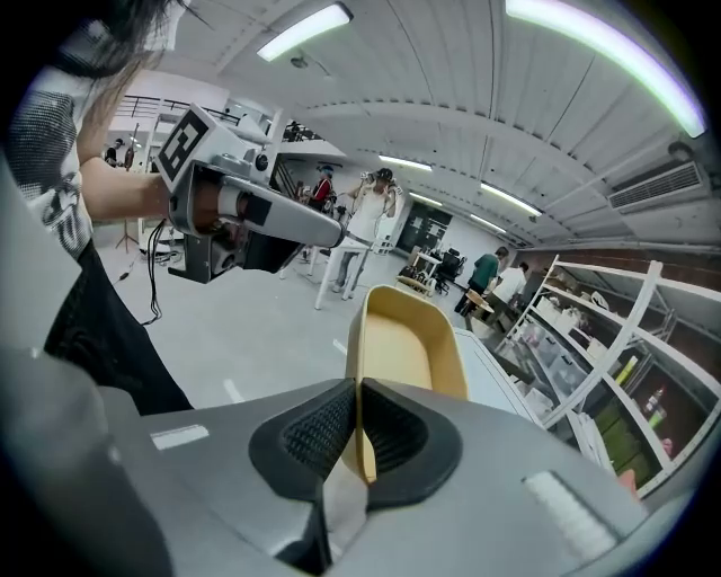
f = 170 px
Please report the distance between the lens and the spot at pixel <337, 311>.
(a) 93 cm (b) 42 cm (c) 203 cm (d) 444 cm
c

Between the spot at pixel <219, 337> and the spot at pixel <346, 256>, what's closest to the camera?
(a) the spot at pixel <346, 256> (b) the spot at pixel <219, 337>
b

How far away from the viewer does the spot at pixel <367, 241> sit?
(a) 126 cm (b) 218 cm
b

Need to know if the spot at pixel <256, 383> is further from the camera than the spot at pixel <337, 346>.
(a) Yes (b) No
b

